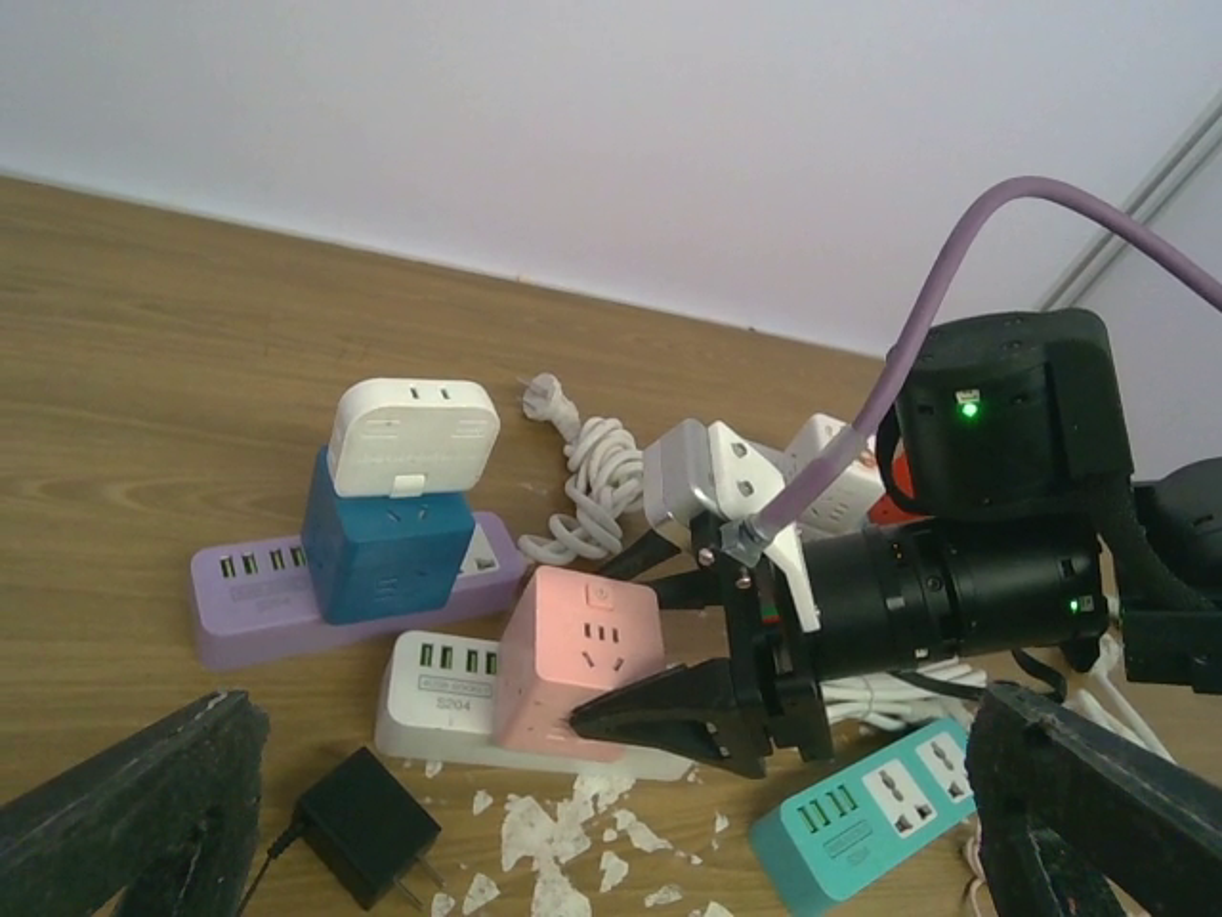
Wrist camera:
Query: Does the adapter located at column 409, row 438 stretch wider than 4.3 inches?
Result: No.
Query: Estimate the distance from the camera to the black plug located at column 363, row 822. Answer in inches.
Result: 11.5 inches.
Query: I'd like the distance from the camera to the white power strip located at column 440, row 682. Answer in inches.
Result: 13.5 inches.
